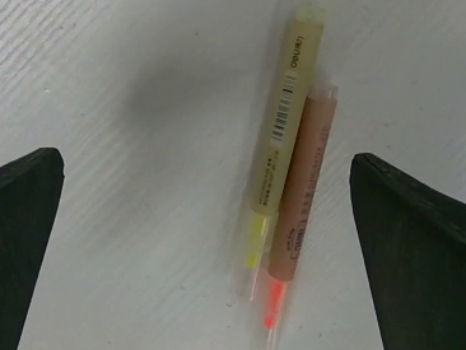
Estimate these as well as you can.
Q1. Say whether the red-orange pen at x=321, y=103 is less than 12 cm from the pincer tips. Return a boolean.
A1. true

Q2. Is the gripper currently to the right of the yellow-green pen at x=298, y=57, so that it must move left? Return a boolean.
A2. false

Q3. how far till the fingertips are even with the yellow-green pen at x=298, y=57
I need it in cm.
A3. 5 cm

